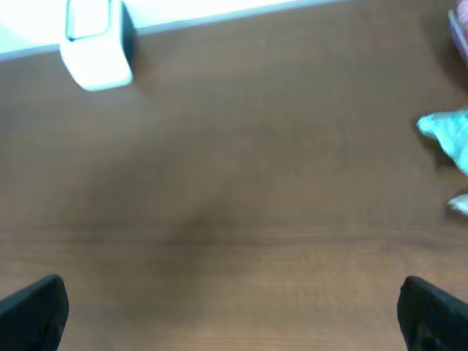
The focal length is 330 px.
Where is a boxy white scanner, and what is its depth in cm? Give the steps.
Position in the image: (97, 41)
Edges: (60, 43), (134, 43)
Span in pixels = 134 - 60 = 74 px
Actual span: about 10.8 cm
Distance = focal length * actual span / span in pixels = 330 * 10.8 / 74 = 48.2 cm
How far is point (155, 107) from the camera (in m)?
0.458
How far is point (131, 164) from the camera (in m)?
0.406
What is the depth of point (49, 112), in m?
0.502
